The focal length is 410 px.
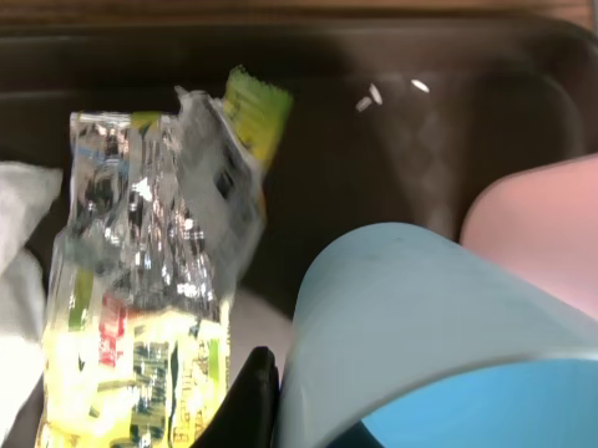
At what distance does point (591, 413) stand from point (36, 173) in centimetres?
14.1

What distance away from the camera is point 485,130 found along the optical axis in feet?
0.531

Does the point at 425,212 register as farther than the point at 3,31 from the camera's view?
Yes

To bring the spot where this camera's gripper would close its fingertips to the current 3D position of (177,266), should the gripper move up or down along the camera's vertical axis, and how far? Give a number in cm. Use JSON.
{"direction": "up", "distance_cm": 2.1}

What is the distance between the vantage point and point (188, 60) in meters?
0.129

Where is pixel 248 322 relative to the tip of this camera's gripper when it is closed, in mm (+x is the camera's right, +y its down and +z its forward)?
(-14, 0, 45)

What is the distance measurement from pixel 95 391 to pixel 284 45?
4.95 inches

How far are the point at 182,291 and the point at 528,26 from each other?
16.7 cm

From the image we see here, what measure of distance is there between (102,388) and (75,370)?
10mm

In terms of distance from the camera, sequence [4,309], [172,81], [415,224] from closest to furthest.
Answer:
[4,309] < [172,81] < [415,224]

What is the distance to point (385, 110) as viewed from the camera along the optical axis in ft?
0.489

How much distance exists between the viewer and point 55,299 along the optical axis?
11.0 centimetres

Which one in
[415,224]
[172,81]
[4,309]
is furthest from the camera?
[415,224]

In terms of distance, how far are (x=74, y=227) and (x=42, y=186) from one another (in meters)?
0.016

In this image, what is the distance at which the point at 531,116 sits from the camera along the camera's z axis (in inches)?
6.62

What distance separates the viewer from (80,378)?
117 millimetres

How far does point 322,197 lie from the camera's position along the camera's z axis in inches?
5.69

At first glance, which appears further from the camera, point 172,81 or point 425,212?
point 425,212

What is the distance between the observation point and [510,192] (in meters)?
0.148

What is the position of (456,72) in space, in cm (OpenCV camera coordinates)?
(6.0, -5.8, 15.6)

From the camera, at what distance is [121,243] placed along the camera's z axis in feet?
0.362

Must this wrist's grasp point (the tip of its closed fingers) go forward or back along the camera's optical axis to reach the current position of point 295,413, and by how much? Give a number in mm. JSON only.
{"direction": "back", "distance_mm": 32}

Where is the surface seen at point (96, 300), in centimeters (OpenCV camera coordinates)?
(-5.7, 2.2, 11.2)

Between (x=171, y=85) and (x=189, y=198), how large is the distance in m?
0.041

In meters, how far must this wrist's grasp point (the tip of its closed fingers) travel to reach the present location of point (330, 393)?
0.039

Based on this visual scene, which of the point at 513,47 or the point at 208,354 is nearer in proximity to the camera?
the point at 208,354

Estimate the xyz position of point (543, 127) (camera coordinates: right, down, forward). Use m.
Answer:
(0.102, -0.040, 0.170)
